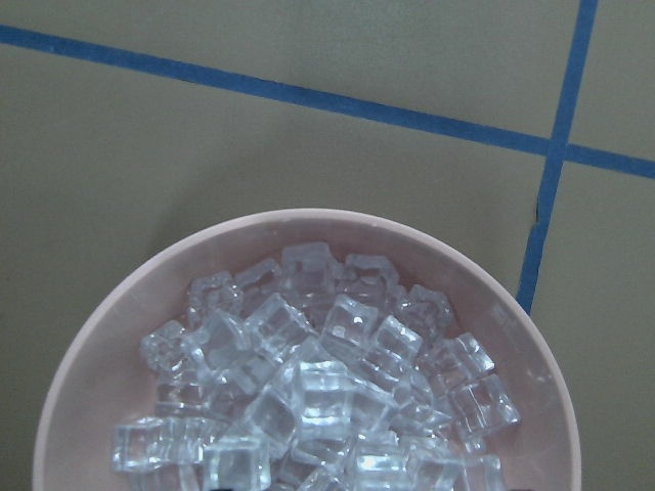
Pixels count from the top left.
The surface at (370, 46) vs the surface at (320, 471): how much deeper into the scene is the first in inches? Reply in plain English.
The surface at (370, 46) is farther from the camera than the surface at (320, 471) by 2.1 inches.
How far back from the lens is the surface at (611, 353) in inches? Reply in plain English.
The distance between the lens and the surface at (611, 353) is 10.8 inches.
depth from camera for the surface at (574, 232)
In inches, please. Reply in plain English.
In camera coordinates, the surface at (574, 232) has a depth of 10.7 inches.
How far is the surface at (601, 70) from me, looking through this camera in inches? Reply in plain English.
Relative to the camera, the surface at (601, 70) sits at a depth of 10.6 inches.
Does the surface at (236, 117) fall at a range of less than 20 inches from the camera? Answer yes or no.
Yes.
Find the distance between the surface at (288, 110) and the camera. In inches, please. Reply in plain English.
The camera sees the surface at (288, 110) at a depth of 10.5 inches.
